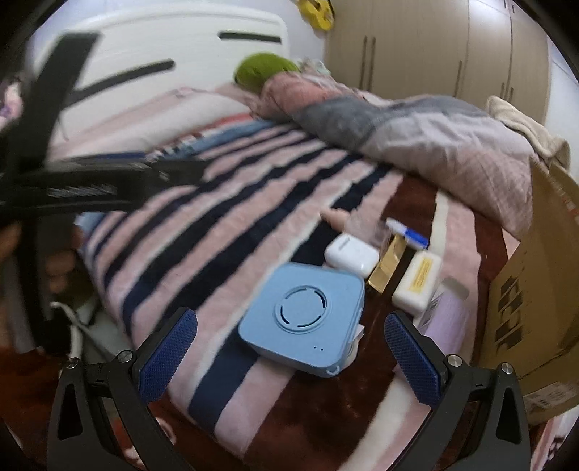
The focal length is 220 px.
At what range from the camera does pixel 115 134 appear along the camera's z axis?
0.375 meters

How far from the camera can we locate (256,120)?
61.1cm

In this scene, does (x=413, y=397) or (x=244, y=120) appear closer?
(x=413, y=397)

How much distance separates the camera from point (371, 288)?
0.196 m

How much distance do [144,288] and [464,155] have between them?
1.752 feet

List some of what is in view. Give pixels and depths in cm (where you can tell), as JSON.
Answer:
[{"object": "open cardboard box", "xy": [525, 308]}, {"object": "gold packet", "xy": [389, 261], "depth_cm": 21.5}, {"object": "white earbud case", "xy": [349, 254], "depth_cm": 21.9}, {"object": "yellow label", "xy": [416, 283], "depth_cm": 18.7}]

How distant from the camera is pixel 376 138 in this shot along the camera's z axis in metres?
0.387

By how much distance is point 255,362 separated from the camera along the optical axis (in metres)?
0.161

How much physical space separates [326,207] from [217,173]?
20.4cm

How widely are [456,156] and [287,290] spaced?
1.266ft

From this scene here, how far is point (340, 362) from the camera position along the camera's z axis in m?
0.126

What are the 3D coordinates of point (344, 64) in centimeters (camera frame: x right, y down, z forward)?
(51.6, -168.3, 149.5)

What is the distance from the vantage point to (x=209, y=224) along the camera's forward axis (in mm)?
267

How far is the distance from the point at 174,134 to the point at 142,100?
1.390 ft

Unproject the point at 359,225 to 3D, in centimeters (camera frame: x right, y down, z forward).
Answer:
(8.1, -2.5, 24.4)

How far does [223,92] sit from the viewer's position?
2.095 ft

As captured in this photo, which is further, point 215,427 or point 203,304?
point 203,304

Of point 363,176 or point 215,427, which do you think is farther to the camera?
point 363,176
